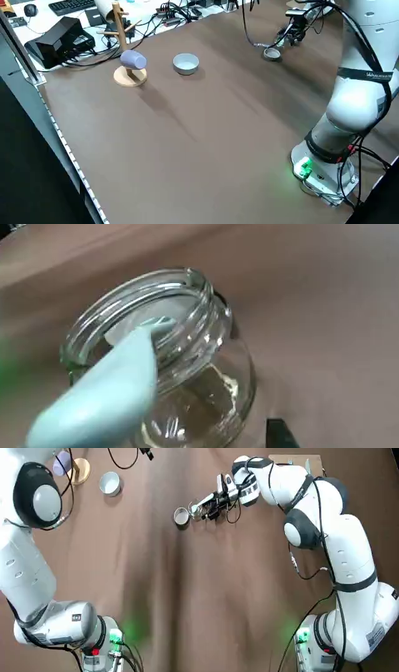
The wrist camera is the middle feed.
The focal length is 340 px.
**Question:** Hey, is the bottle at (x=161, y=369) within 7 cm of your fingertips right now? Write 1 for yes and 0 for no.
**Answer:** 1

